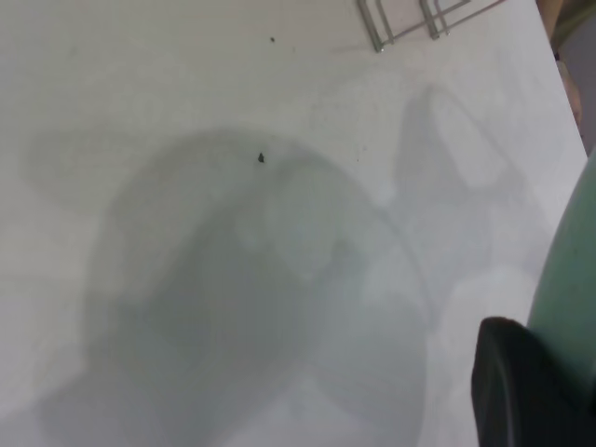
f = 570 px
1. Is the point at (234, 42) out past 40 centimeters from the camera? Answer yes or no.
No.
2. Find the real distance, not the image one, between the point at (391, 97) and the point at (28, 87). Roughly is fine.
approx 22 centimeters
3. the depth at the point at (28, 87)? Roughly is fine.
It's about 19 centimeters away.
